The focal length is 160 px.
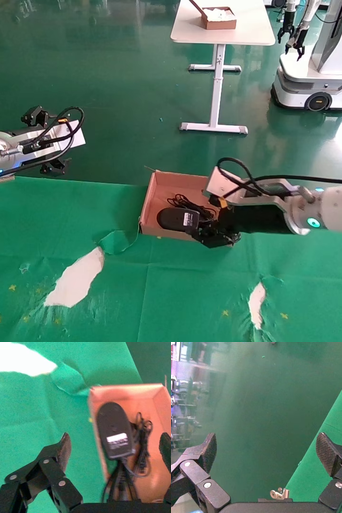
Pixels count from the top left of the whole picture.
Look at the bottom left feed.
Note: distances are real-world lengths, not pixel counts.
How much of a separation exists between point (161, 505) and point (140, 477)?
25.3cm

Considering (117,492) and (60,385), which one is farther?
(60,385)

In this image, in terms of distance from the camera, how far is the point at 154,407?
0.369 m

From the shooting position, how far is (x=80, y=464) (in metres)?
0.296

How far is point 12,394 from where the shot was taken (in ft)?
1.067

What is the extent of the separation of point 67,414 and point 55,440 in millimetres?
61

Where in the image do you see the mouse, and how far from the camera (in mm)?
(114, 429), 253 mm

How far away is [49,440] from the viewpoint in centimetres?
30.3

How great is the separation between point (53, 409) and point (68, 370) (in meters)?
0.095

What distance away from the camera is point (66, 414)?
12.93 inches

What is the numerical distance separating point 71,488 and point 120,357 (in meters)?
0.413

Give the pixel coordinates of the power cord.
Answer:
(117, 482)

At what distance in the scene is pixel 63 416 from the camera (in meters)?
0.326

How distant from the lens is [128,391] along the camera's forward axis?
0.332 metres

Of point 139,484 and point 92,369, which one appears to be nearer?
point 139,484

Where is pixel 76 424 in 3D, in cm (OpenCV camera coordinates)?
(-1.8, -0.7, 32.4)

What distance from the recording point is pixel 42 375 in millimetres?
354

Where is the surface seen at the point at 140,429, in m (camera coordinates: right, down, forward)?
(0.121, 0.004, 0.332)

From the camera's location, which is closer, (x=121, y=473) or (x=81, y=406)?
(x=121, y=473)
